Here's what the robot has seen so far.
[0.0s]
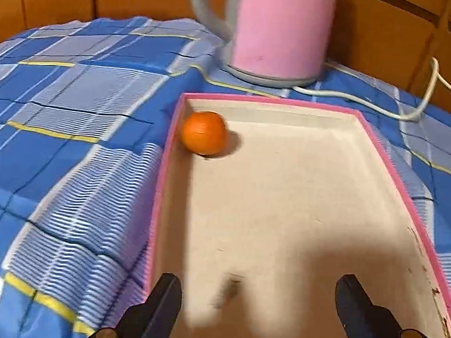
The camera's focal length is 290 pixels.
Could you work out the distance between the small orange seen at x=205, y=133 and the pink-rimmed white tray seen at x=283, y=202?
8.4 centimeters
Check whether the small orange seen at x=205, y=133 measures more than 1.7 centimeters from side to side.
yes
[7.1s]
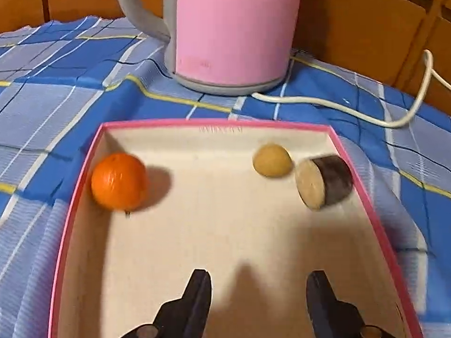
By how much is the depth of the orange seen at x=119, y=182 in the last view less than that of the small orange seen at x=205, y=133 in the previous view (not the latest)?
6.6 centimeters
